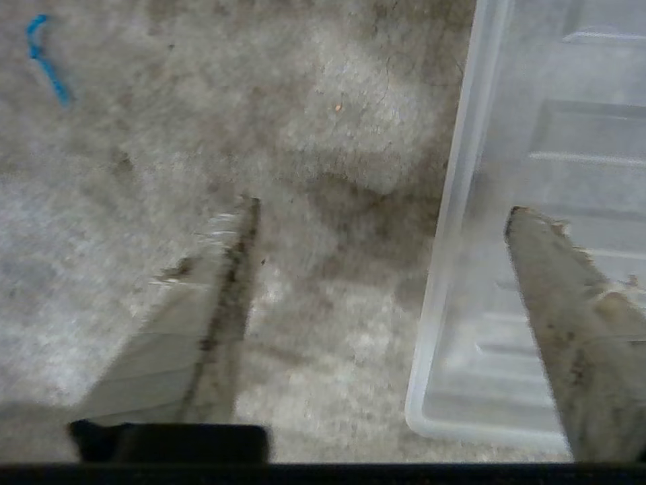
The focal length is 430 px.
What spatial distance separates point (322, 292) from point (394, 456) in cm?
11.2

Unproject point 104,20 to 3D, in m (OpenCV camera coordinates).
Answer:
(-0.066, -0.068, 0.136)

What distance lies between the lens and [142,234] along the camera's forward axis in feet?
0.58

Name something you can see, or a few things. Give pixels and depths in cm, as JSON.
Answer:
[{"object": "blue scrap", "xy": [48, 67], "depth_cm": 14.6}, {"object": "lid", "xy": [622, 134], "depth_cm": 12.8}]

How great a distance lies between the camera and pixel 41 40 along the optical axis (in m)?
0.14

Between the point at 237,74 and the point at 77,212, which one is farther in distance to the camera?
the point at 77,212

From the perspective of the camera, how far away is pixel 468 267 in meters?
0.16

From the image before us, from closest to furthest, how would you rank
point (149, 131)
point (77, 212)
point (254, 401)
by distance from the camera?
point (149, 131), point (77, 212), point (254, 401)

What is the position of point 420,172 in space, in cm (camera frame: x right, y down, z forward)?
(3.3, -2.4, 14.5)

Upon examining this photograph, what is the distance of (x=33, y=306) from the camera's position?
0.21 m

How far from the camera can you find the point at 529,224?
11.3 cm

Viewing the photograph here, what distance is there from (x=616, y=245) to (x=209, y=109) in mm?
149

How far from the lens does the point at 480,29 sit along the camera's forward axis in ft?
0.39

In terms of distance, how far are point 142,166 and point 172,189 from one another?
13 mm

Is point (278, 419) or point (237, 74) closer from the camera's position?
point (237, 74)

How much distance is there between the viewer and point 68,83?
5.83 inches

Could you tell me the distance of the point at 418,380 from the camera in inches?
7.76

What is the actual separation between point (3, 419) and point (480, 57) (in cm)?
31.8
